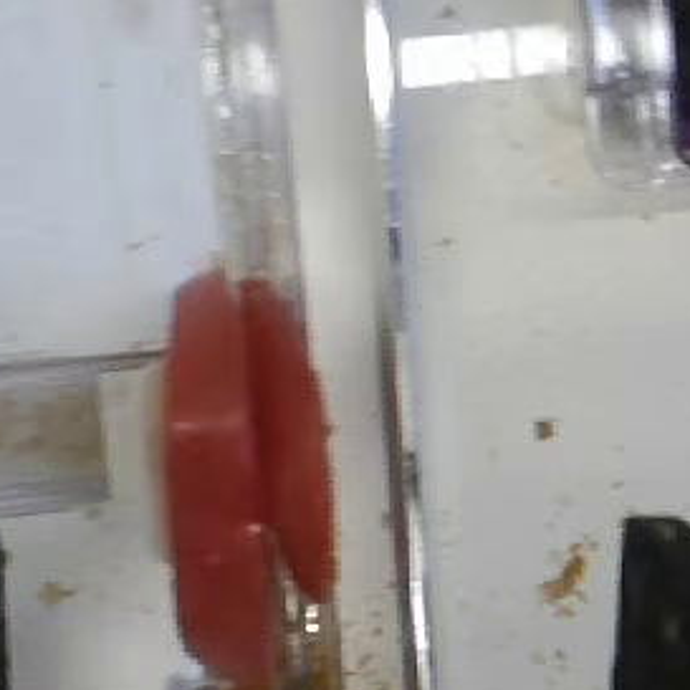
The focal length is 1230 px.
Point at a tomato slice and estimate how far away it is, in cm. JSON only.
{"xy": [286, 395], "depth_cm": 21.6}
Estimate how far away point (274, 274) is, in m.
0.288
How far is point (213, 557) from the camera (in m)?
0.222
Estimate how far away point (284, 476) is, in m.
0.218
